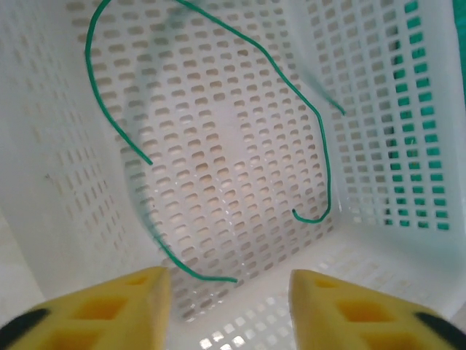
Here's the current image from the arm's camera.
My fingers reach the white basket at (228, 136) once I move 1 mm to the left, 0 mm up and 152 mm forward.
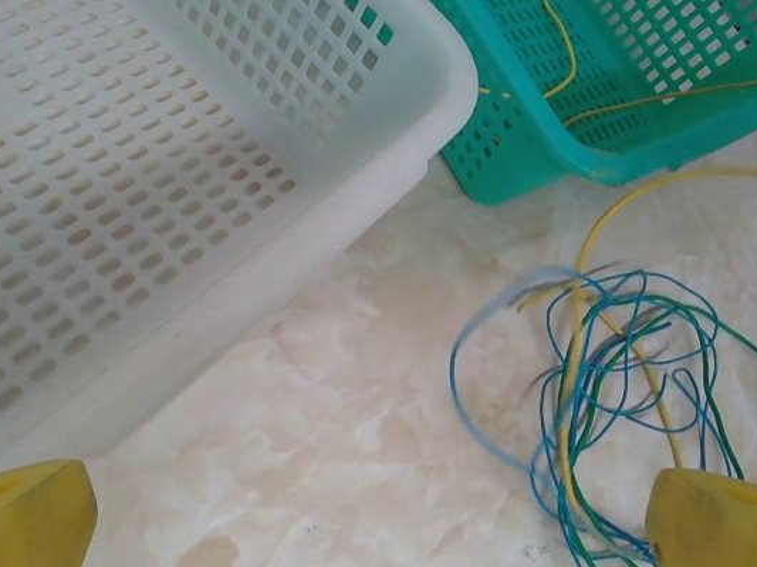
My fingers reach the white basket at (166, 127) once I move 103 mm to the left, 22 mm up and 217 mm forward.
